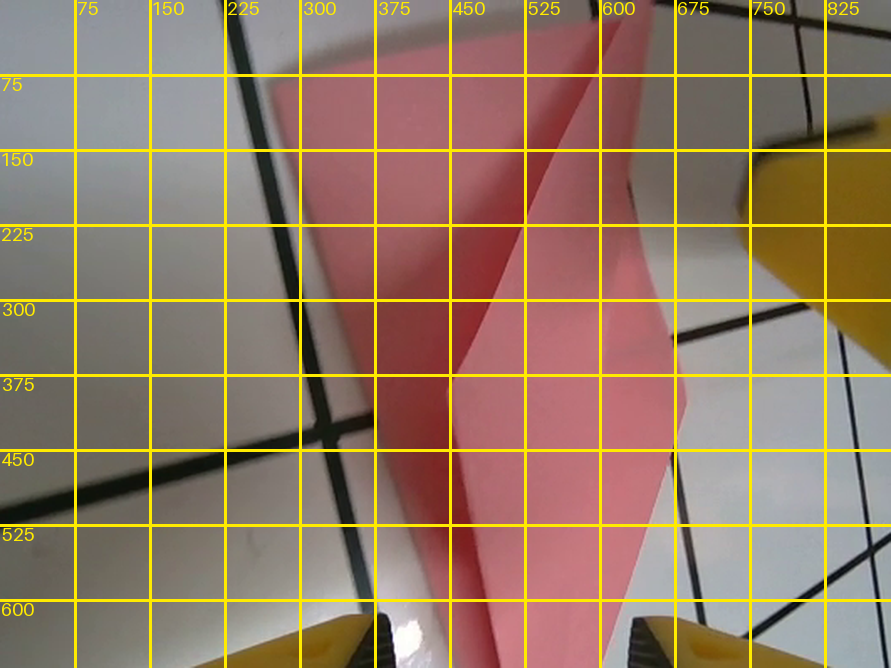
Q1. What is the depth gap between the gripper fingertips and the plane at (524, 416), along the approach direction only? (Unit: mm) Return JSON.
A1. {"value_mm": 77}

